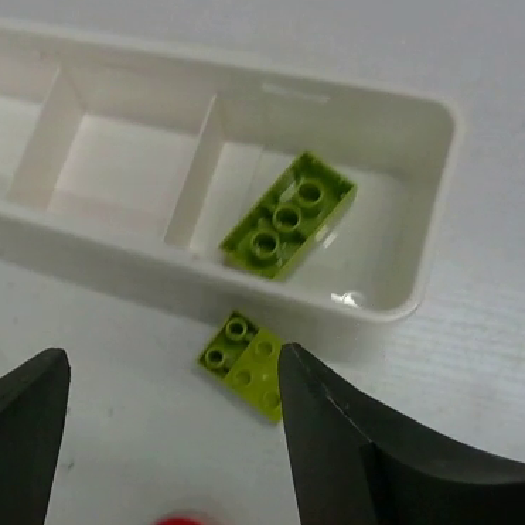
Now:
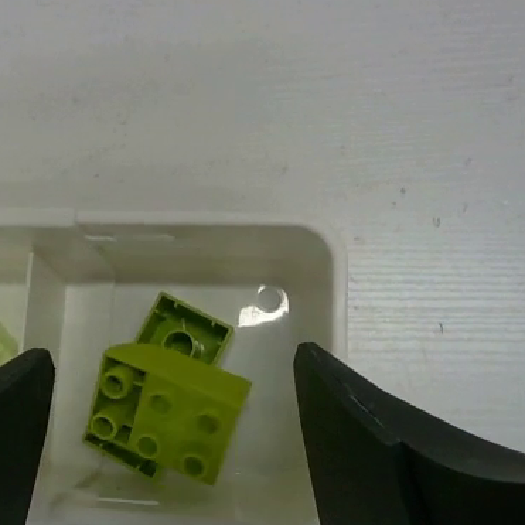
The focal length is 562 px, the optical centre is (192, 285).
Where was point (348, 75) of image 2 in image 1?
[501, 25]
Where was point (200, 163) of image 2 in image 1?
[355, 72]
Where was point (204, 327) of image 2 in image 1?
[331, 185]
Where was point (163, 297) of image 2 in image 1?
[304, 154]
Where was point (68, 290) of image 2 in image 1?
[225, 146]
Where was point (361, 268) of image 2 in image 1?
[470, 179]
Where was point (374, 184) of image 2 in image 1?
[499, 115]
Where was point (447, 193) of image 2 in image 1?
out of view
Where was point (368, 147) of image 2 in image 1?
[502, 85]
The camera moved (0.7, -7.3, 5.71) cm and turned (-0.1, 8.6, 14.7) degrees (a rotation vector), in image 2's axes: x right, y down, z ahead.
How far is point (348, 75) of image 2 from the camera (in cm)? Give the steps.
Match in image 1: (501, 25)
Lens distortion: small
Corrected for the turn = (501, 25) rotated by (0.1, -8.6, -14.7) degrees = (330, -17)
Disparity in y = -17 - 75 = -92 px
Pixels from centre = -17 - 285 = -302 px
Depth = (focal length * move down - pixels from centre * move ahead) / disparity = (562 * (-7.3) - (-302) * 5.71) / (-92) = (-4102.6 - (-1724.42)) / (-92) = -2378.18 / (-92) = 25.8 cm
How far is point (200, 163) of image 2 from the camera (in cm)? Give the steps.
Match in image 1: (355, 72)
Lens distortion: small
Corrected for the turn = (355, 72) rotated by (0.1, -8.6, -14.7) degrees = (210, 53)
Disparity in y = 53 - 163 = -110 px
Pixels from centre = 53 - 285 = -232 px
Depth = (focal length * move down - pixels from centre * move ahead) / disparity = (562 * (-7.3) - (-232) * 5.71) / (-110) = (-4102.6 - (-1324.72)) / (-110) = -2777.88 / (-110) = 25.3 cm
